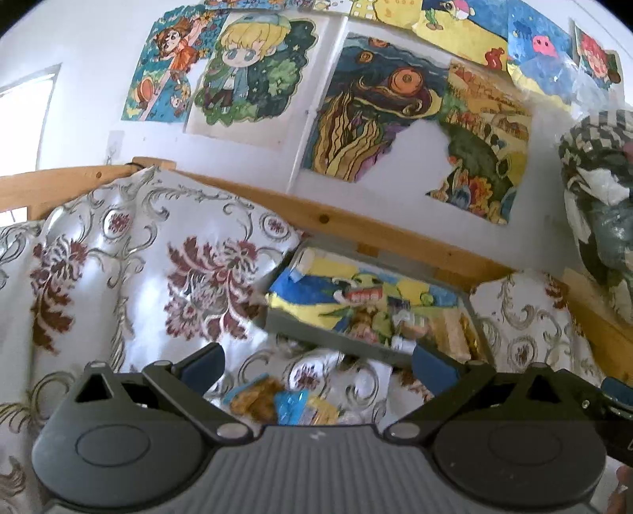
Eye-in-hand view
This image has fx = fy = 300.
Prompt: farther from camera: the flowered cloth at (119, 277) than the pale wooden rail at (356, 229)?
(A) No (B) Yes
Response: A

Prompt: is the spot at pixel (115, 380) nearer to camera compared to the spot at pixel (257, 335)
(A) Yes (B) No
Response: A

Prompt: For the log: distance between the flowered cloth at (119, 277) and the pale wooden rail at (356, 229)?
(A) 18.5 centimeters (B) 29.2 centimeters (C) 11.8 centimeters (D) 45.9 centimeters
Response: D

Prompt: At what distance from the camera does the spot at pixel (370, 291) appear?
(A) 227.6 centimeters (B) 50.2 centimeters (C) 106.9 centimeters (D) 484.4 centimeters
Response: B

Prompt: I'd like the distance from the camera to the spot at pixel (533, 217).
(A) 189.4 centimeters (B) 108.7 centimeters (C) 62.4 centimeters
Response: C

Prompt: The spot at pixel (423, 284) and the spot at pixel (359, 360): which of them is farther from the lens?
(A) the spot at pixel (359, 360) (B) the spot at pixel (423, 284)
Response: B

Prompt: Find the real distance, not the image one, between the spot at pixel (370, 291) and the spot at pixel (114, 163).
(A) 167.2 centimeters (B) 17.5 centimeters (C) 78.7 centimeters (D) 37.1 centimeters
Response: C

